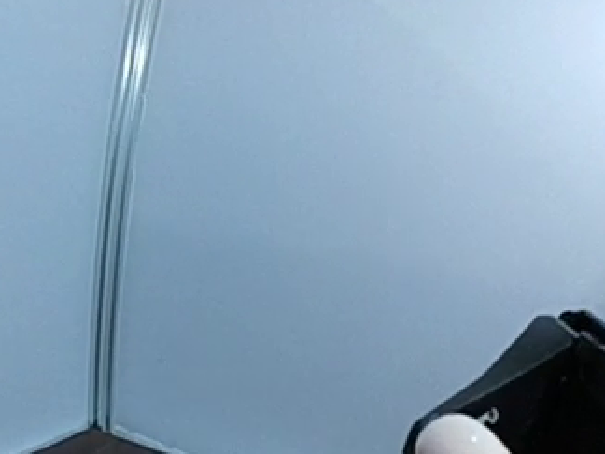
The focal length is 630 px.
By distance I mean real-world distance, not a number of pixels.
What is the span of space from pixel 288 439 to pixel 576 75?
1.995ft

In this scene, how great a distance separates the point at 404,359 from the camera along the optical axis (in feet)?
2.532

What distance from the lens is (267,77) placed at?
852mm

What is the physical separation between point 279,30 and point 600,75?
0.426 metres

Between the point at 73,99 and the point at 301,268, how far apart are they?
397mm

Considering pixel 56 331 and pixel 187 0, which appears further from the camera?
pixel 187 0

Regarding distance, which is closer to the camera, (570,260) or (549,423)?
(549,423)

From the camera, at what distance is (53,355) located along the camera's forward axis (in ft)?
2.773

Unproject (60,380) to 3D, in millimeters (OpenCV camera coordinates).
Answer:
(-359, 215, 861)

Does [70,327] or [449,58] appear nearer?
[449,58]

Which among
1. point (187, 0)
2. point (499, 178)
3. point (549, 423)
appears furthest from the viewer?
point (187, 0)

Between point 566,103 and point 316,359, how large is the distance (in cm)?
45.7

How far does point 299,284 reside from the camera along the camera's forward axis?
0.828 meters

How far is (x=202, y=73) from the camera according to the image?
0.892 m

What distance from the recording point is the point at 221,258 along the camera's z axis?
2.865ft

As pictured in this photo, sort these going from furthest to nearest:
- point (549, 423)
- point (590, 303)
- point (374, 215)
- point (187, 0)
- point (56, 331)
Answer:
point (187, 0) > point (56, 331) > point (374, 215) > point (590, 303) > point (549, 423)

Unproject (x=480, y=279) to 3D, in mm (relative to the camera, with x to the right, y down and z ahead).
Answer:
(216, 61, 738)

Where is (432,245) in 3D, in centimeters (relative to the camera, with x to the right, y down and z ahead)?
(15.9, 2.2, 76.2)

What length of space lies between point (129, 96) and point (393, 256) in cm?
46.3

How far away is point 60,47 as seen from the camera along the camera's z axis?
79.4 cm

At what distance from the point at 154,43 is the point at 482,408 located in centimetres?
85.6

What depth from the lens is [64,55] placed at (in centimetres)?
80.5

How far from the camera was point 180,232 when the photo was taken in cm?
89.9
